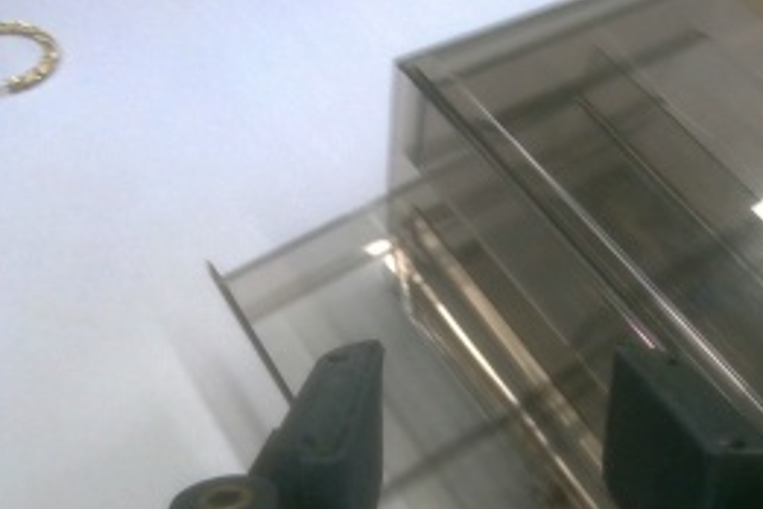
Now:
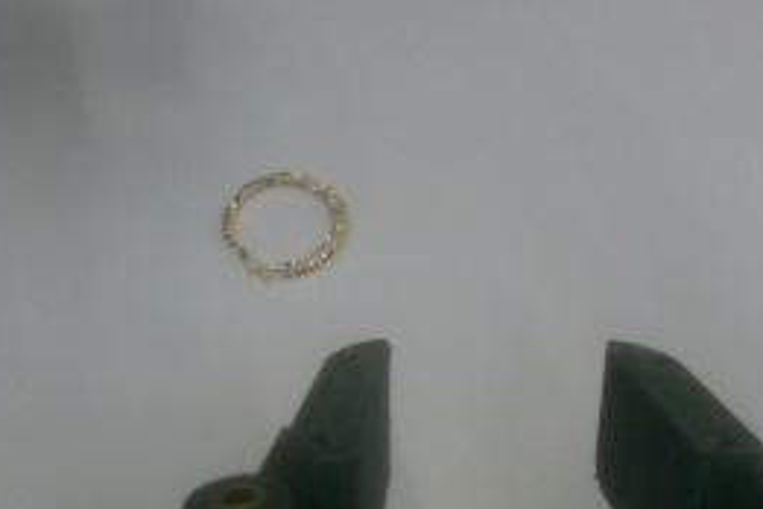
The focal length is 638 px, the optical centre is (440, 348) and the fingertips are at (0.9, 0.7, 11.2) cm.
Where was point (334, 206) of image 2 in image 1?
[46, 41]
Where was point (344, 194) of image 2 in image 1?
[53, 33]
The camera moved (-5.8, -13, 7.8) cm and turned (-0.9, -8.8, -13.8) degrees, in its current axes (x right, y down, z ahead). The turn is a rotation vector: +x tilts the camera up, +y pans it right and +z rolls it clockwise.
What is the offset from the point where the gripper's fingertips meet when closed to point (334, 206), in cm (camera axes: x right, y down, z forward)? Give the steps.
In image 1: (46, 41)
Lens distortion: small
Corrected for the turn = (46, 41) rotated by (0.9, 8.8, 13.8) degrees = (245, -19)
Shift in y = -19 - 206 = -225 px
Pixels from centre = -19 - 348 = -367 px
Depth = (focal length * move down - pixels from centre * move ahead) / shift = (638 * (-13) - (-367) * 7.8) / (-225) = (-8294 - (-2862.6)) / (-225) = -5431.4 / (-225) = 24.1 cm
Right of the camera = (x - centre x) * depth / focal length = (334 - 440) * 24.1 / 638 = -4.0 cm
Down from the camera = (y - centre y) * depth / focal length = (206 - 348) * 24.1 / 638 = -5.4 cm
From the fingertips = (right, down, depth) - fingertips = (-4.0, -5.4, 24.1) - (0.9, 0.7, 11.2) = (-4.9, -6.1, 12.9) cm
Between the fingers? no
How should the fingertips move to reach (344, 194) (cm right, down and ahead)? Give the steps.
In image 1: (53, 33)
Lens distortion: small
Corrected for the turn = (53, 33) rotated by (0.9, 8.8, 13.8) degrees = (253, -25)
Shift in y = -25 - 194 = -219 px
Pixels from centre = -25 - 348 = -373 px
Depth = (focal length * move down - pixels from centre * move ahead) / shift = (638 * (-13) - (-373) * 7.8) / (-219) = (-8294 - (-2909.4)) / (-219) = -5384.6 / (-219) = 24.6 cm
Right of the camera = (x - centre x) * depth / focal length = (344 - 440) * 24.6 / 638 = -3.7 cm
Down from the camera = (y - centre y) * depth / focal length = (194 - 348) * 24.6 / 638 = -5.9 cm
From the fingertips = (right, down, depth) - fingertips = (-3.7, -5.9, 24.6) - (0.9, 0.7, 11.2) = (-4.6, -6.6, 13.4) cm
Between the fingers? no
